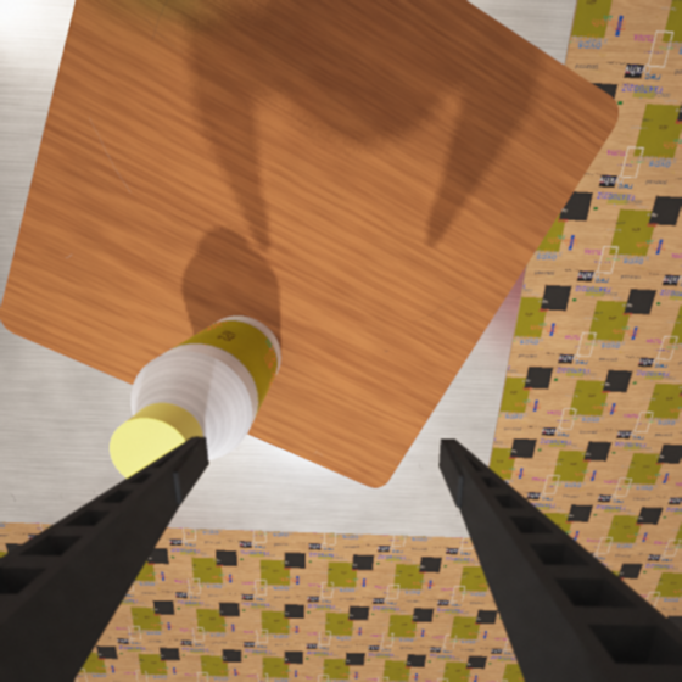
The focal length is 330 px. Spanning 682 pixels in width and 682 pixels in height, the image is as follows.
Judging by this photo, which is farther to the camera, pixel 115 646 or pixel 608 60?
pixel 115 646

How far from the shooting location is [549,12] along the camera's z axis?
19.2 cm

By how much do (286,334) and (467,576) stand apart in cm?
158.5

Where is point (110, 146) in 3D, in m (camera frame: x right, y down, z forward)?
(-0.143, -0.121, 0.208)

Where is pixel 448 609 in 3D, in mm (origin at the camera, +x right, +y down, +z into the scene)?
(455, 1134, 1414)

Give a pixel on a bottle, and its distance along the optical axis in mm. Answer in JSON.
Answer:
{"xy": [199, 393], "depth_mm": 144}

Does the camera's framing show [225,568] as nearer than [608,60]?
No

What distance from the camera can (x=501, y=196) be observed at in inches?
8.53

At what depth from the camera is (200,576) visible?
1.359 meters

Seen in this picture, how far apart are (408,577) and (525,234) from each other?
5.093 ft

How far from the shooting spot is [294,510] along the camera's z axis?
0.924ft

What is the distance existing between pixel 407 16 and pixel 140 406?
25.0 cm

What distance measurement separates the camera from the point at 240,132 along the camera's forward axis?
206mm

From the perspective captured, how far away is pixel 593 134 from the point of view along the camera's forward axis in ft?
0.681

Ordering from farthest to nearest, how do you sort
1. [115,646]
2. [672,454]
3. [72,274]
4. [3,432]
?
[115,646] → [672,454] → [3,432] → [72,274]

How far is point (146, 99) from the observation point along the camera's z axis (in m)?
0.201

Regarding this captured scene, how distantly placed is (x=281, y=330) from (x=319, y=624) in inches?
67.15

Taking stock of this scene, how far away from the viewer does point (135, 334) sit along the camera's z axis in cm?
24.0
